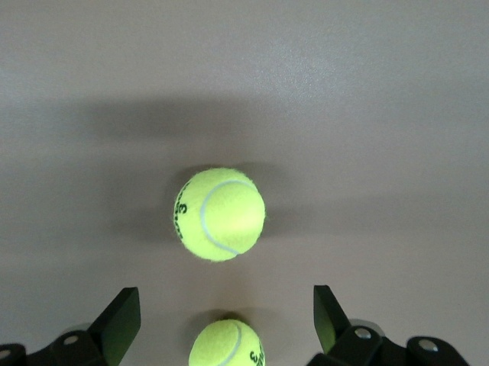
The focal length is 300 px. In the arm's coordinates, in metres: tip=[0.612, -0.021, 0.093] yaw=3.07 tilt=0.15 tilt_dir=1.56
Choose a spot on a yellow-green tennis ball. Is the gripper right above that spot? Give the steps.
Yellow-green tennis ball: at (228, 342)
Spot straight below the gripper: (229, 253)
Error right in the image: about -0.004 m
Error up in the image: about -0.095 m
Image right, in the arm's axes = (cos(yaw), sin(yaw)) = (cos(3.07), sin(3.07)) = (-0.997, 0.072)
Image up, in the arm's axes = (-sin(yaw), cos(yaw)) = (-0.072, -0.997)
Move = error right * image right + error up * image up = -0.004 * (-0.997, 0.072) + (-0.095) * (-0.072, -0.997) = (0.011, 0.094) m
New position = tip + move = (0.612, -0.021) + (0.011, 0.094) = (0.623, 0.073) m
Length of the move = sqrt(0.011^2 + 0.094^2) = 0.095 m
Lined up (within 0.02 m)? 0.095 >= 0.02, so no
